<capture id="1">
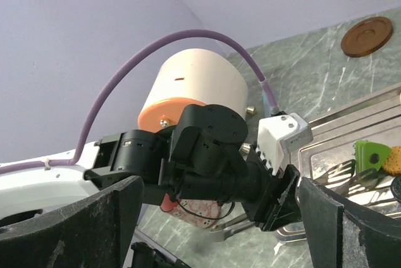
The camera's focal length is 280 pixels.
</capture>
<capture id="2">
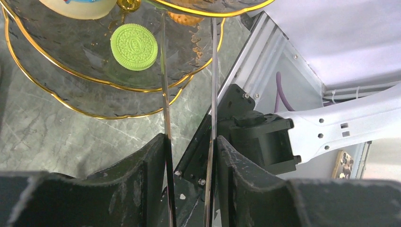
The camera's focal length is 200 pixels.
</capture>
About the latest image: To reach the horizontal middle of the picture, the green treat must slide right.
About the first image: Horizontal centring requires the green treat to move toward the left.
